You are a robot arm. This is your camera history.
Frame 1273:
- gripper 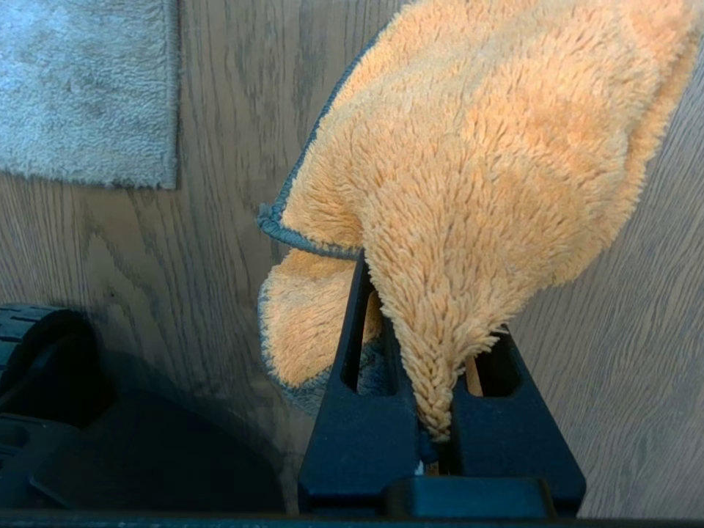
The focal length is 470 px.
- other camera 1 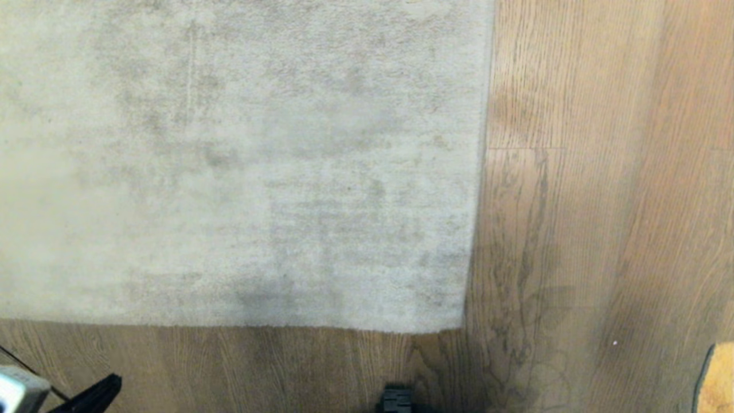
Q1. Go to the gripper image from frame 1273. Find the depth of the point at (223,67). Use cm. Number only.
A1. 38.5

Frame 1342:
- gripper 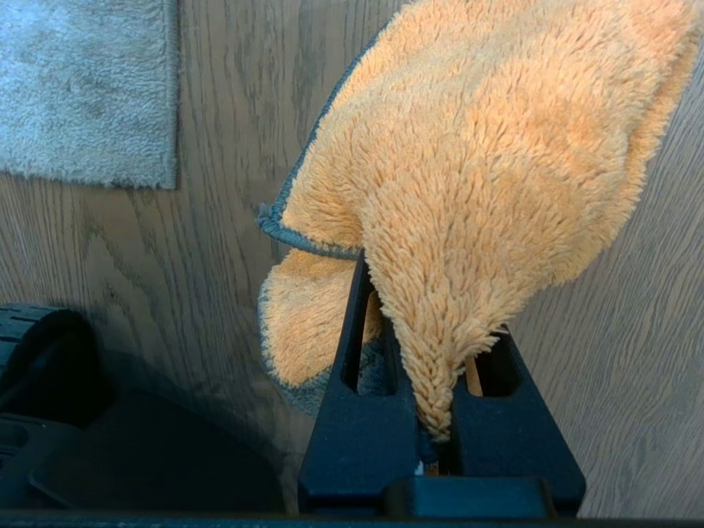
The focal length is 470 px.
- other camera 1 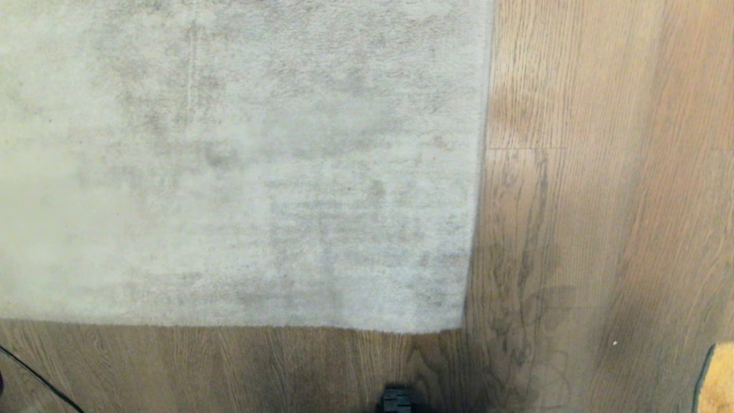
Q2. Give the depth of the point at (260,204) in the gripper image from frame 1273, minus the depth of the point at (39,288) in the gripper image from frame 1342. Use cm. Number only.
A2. -6.5

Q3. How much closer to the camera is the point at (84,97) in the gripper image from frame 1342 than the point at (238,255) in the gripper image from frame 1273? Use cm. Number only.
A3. 7.1

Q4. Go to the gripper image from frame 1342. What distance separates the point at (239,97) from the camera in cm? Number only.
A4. 39.4

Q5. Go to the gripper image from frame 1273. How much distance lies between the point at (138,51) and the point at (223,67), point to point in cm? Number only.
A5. 6.4

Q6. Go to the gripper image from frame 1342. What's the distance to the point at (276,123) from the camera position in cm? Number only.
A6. 40.0

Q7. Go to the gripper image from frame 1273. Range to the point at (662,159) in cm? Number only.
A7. 37.8

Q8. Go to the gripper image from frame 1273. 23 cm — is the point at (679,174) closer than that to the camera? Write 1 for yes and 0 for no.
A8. 0

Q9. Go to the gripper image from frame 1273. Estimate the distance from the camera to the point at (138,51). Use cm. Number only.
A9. 37.2

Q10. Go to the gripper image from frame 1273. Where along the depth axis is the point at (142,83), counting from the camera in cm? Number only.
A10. 38.2

